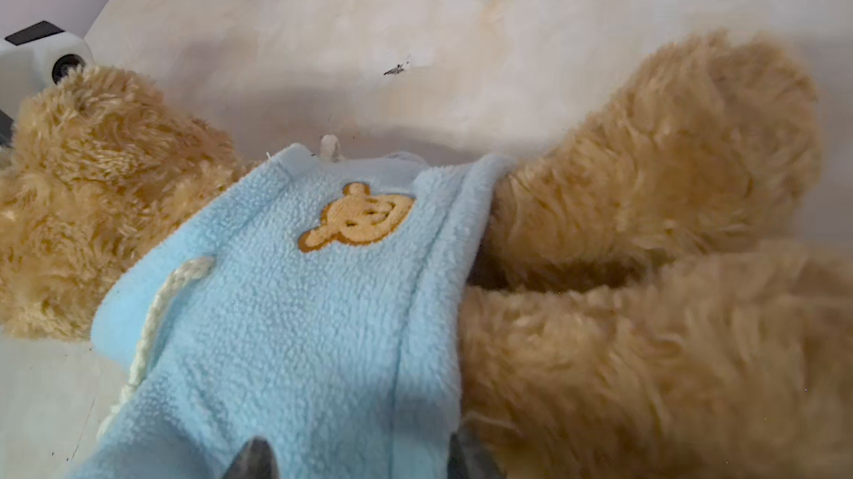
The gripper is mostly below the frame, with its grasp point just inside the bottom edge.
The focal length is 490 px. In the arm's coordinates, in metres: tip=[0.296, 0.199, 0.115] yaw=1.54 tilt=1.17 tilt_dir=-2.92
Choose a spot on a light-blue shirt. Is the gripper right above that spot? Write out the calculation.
Light-blue shirt: pixel (306, 352)
Going straight down, the gripper lands at: (395, 470)
Gap right in the image ≈ -0.017 m
Gap up in the image ≈ 0.023 m
Image right, in the arm's axes = (cos(yaw), sin(yaw)) = (cos(1.54), sin(1.54)) = (0.031, 1.000)
Image up, in the arm's axes = (-sin(yaw), cos(yaw)) = (-1.000, 0.031)
Move = gap right * image right + gap up * image up = -0.017 * (0.031, 1.000) + 0.023 * (-1.000, 0.031) = (-0.024, -0.016) m
Goal = tip + move = (0.296, 0.199) + (-0.024, -0.016) = (0.272, 0.183) m
Length of the move = sqrt((-0.024)^2 + (-0.016)^2) = 0.029 m
Lined up (within 0.02 m)? 0.029 >= 0.02, so no
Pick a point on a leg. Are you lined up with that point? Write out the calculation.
Leg: pixel (586, 196)
Going straight down, the gripper lands at: (395, 470)
Gap right in the image ≈ 0.053 m
Gap up in the image ≈ 0.061 m
Image right, in the arm's axes = (cos(yaw), sin(yaw)) = (cos(1.54), sin(1.54)) = (0.031, 1.000)
Image up, in the arm's axes = (-sin(yaw), cos(yaw)) = (-1.000, 0.031)
Move = gap right * image right + gap up * image up = 0.053 * (0.031, 1.000) + 0.061 * (-1.000, 0.031) = (-0.059, 0.055) m
Goal = tip + move = (0.296, 0.199) + (-0.059, 0.055) = (0.237, 0.254) m
Length of the move = sqrt((-0.059)^2 + 0.055^2) = 0.081 m
Lined up (within 0.02 m)? 0.081 >= 0.02, so no
